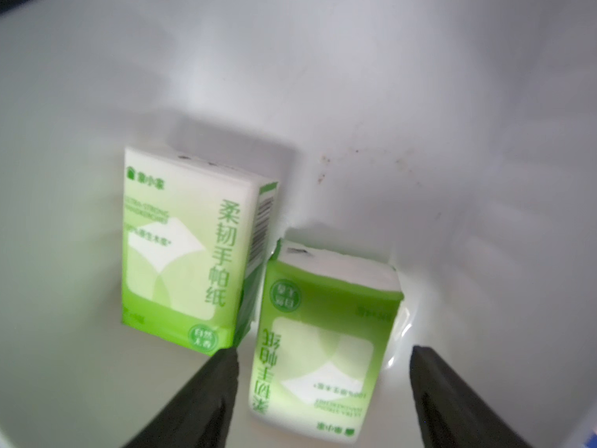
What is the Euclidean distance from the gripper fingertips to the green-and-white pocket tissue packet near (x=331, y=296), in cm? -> 2 cm.
